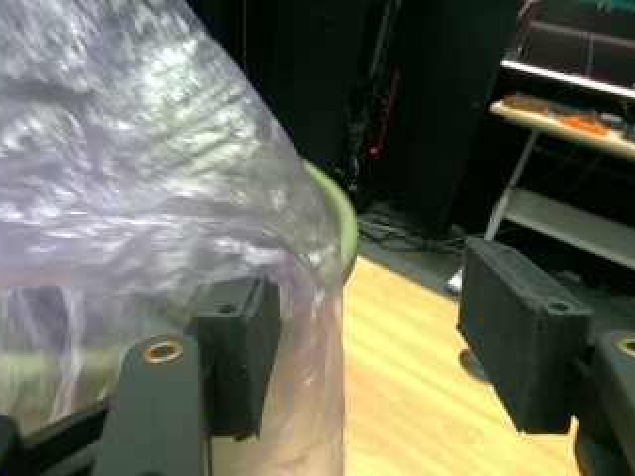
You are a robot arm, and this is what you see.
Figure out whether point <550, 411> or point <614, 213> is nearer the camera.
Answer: The nearer one is point <550, 411>.
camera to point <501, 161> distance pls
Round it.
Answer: Estimated at 1.8 m.
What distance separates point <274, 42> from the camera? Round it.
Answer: It's roughly 1.6 m from the lens.
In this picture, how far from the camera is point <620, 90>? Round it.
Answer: Roughly 1.5 m from the viewpoint.
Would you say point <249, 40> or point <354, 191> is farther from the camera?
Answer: Point <354, 191>, it's more distant.
